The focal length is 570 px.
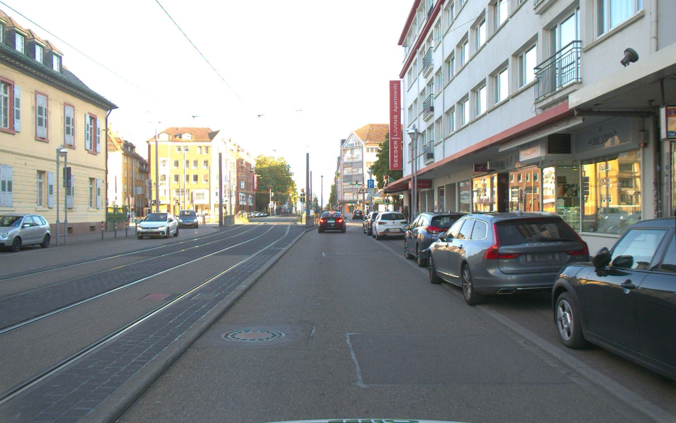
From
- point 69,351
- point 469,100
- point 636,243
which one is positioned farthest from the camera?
point 469,100

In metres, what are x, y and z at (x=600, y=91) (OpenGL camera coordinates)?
(4.65, 2.00, -10.27)

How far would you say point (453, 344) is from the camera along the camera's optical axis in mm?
6664

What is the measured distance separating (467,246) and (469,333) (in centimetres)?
268

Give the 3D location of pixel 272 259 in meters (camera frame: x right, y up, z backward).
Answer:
(-2.17, -1.49, -17.33)

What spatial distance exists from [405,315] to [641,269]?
154 inches

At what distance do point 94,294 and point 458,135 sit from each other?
73.7 feet

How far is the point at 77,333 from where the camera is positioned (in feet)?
22.4

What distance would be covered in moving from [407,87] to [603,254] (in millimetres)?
43694

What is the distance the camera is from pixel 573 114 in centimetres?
1227

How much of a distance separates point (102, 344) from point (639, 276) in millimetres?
5541

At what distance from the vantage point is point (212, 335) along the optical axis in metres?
6.99

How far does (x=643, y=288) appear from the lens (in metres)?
4.92

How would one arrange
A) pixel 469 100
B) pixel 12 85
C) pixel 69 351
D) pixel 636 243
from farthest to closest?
pixel 12 85, pixel 469 100, pixel 69 351, pixel 636 243

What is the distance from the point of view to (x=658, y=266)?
16.1 ft

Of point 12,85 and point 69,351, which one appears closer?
point 69,351

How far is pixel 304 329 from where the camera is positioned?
24.3ft

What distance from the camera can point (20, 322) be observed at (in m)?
7.56

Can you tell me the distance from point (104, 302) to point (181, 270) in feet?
16.0

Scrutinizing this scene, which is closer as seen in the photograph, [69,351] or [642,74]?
[69,351]

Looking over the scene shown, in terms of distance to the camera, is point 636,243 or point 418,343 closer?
point 636,243

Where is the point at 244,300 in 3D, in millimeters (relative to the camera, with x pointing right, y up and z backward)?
(-1730, -1528, -9892)

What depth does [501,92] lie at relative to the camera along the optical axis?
2300cm
